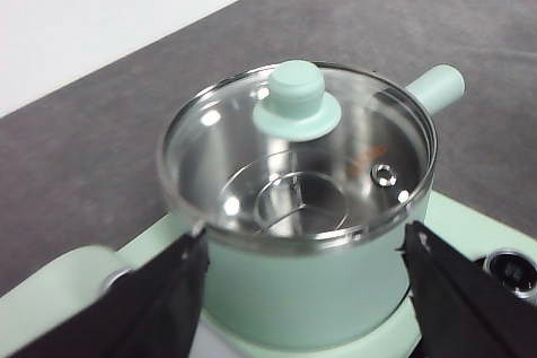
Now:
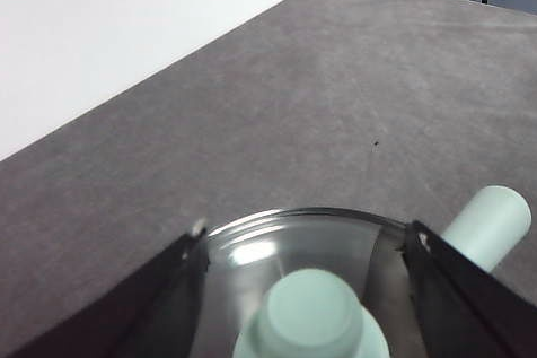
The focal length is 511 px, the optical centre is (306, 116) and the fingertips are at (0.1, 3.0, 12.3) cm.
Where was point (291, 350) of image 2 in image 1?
[283, 87]
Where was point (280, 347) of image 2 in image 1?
[278, 88]
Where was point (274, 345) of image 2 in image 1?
[275, 90]
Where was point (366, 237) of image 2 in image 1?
[342, 82]
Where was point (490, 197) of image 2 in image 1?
[438, 71]
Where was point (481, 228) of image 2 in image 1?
[426, 87]
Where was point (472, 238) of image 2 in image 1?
[419, 92]
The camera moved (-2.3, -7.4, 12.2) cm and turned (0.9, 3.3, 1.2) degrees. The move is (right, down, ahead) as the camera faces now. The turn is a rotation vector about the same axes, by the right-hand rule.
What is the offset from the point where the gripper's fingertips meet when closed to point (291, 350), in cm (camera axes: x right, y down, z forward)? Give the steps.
In image 1: (283, 87)
Lens distortion: small
Without the rotation = (283, 87) rotated by (-0.9, -3.3, -1.2) degrees = (253, 96)
Disparity in y = 96 - 350 = -254 px
Pixels from centre = 96 - 116 = -20 px
Depth = (focal length * move down - pixels from centre * move ahead) / disparity = (511 * (-7.4) - (-20) * 12.2) / (-254) = (-3781.4 - (-244)) / (-254) = -3537.4 / (-254) = 13.9 cm
Right of the camera = (x - centre x) * depth / focal length = (291 - 306) * 13.9 / 511 = -0.4 cm
Down from the camera = (y - centre y) * depth / focal length = (350 - 116) * 13.9 / 511 = 6.4 cm
Offset = (right, down, depth) - fingertips = (-0.4, 6.4, 13.9) - (0.1, 3.0, 12.3) = (-0.5, 3.4, 1.6) cm
Between the fingers? no
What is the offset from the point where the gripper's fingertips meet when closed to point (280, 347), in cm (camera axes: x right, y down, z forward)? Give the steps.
In image 1: (278, 88)
Lens distortion: small
Without the rotation = (278, 88) rotated by (-0.9, -3.3, -1.2) degrees = (248, 97)
Disparity in y = 97 - 347 = -250 px
Pixels from centre = 97 - 116 = -19 px
Depth = (focal length * move down - pixels from centre * move ahead) / disparity = (511 * (-7.4) - (-19) * 12.2) / (-250) = (-3781.4 - (-231.8)) / (-250) = -3549.6 / (-250) = 14.2 cm
Right of the camera = (x - centre x) * depth / focal length = (280 - 306) * 14.2 / 511 = -0.7 cm
Down from the camera = (y - centre y) * depth / focal length = (347 - 116) * 14.2 / 511 = 6.4 cm
Offset = (right, down, depth) - fingertips = (-0.7, 6.4, 14.2) - (0.1, 3.0, 12.3) = (-0.8, 3.4, 1.9) cm
Between the fingers? no
